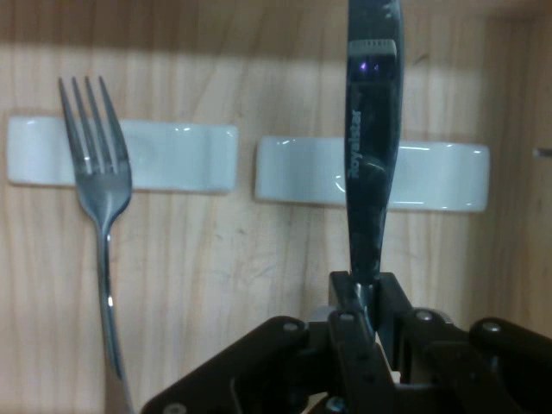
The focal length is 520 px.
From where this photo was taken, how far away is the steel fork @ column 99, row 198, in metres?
Looks like 0.248 metres.
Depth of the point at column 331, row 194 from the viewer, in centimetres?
It's about 25.3 centimetres away.
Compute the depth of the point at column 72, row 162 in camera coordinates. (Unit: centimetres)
Estimated at 24.9 centimetres.
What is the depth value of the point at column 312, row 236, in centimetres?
Somewhere near 25.6 centimetres.
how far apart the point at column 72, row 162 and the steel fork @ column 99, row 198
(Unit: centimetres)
2.2 centimetres
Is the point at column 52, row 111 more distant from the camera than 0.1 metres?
Yes.
